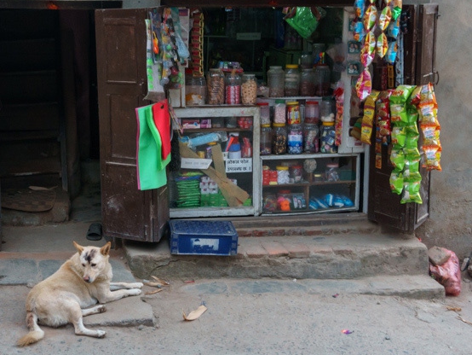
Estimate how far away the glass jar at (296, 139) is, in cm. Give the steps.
Opposite edges: (295, 124), (295, 154)
Real span: about 32.0 cm
Apparent span = 154 - 124 = 30 px
Focal length: about 650 px
Depth = focal length * real span / apparent span = 650 * 32.0 / 30 = 693.3 cm
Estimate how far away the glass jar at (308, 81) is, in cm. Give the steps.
Opposite edges: (308, 67), (307, 96)
Real span: about 31.4 cm
Apparent span = sqrt((308 - 307)^2 + (96 - 67)^2) = 29 px
Depth = focal length * real span / apparent span = 650 * 31.4 / 29 = 703.8 cm
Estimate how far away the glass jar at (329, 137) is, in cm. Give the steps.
Opposite edges: (327, 121), (328, 153)
Real span: about 33.9 cm
Apparent span = sqrt((328 - 327)^2 + (153 - 121)^2) = 32 px
Depth = focal length * real span / apparent span = 650 * 33.9 / 32 = 688.6 cm
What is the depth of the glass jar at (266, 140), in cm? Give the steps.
Opposite edges: (266, 126), (265, 154)
Real span: about 30.4 cm
Apparent span = sqrt((266 - 265)^2 + (154 - 126)^2) = 28 px
Depth = focal length * real span / apparent span = 650 * 30.4 / 28 = 705.7 cm
